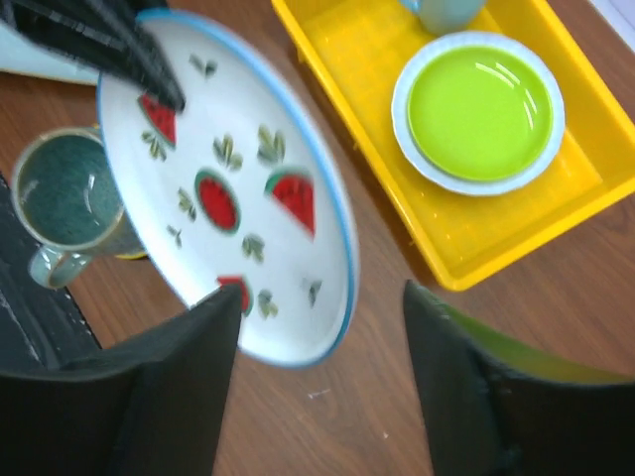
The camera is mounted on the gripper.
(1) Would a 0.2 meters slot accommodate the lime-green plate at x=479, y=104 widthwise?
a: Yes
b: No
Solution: a: Yes
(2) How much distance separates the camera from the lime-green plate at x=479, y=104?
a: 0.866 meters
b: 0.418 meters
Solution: b: 0.418 meters
